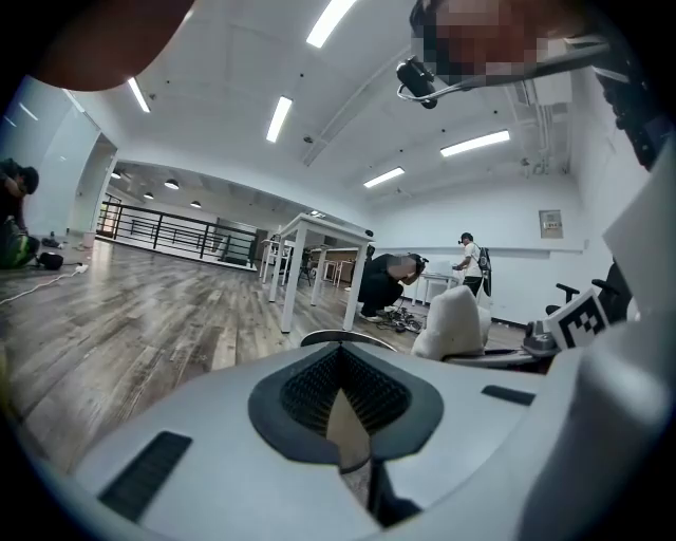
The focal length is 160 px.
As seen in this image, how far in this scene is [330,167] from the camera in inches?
168.65

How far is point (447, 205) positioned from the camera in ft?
11.156

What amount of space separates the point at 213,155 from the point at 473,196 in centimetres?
634.0

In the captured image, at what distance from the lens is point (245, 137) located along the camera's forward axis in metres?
3.190

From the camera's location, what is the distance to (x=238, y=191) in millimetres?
4458

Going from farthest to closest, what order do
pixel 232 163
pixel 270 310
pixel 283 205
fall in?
pixel 283 205 > pixel 232 163 > pixel 270 310

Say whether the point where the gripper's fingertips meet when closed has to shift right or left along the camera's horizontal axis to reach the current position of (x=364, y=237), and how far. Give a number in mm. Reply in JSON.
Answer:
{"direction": "right", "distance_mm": 186}

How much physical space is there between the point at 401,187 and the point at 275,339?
4940mm

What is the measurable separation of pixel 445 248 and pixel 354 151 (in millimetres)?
3281

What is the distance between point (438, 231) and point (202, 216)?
22.612ft

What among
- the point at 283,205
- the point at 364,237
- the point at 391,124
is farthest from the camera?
the point at 283,205

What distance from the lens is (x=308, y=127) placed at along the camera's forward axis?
2919 mm

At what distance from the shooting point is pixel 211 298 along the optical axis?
1184 mm

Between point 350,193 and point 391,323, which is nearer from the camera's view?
point 391,323

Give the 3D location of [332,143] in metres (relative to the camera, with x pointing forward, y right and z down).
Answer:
(3.310, -0.149, -2.989)

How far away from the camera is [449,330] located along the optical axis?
15.1cm

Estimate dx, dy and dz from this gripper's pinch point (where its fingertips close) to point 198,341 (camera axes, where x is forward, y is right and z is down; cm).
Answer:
(45.8, -67.0, 30.4)

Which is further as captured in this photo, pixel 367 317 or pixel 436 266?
pixel 436 266

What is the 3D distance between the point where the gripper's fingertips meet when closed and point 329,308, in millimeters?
1826

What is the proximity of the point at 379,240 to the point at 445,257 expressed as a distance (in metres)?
2.285

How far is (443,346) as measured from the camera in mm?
155

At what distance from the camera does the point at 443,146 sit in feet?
8.153

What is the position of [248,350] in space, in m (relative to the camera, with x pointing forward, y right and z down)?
(0.656, -0.429, 0.404)

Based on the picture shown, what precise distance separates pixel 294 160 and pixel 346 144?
5.485 ft

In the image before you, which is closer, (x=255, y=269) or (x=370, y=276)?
(x=370, y=276)

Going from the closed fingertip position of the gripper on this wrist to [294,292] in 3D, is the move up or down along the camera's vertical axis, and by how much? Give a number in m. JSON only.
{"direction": "down", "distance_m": 0.108}

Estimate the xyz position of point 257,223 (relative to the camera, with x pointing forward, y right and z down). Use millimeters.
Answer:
(4876, -2690, -1423)
